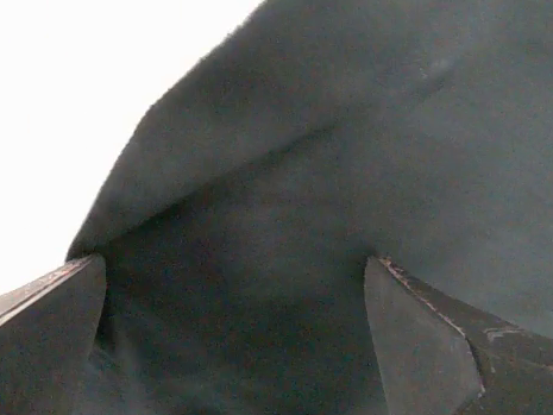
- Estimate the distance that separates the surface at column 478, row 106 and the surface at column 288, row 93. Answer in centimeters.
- 5.5 cm
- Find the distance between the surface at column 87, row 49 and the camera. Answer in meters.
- 0.150 m
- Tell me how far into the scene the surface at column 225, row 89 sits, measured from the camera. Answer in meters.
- 0.138 m
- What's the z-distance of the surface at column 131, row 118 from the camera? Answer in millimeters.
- 156 mm
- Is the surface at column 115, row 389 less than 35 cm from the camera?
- Yep
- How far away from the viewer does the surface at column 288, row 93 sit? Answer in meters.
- 0.136 m
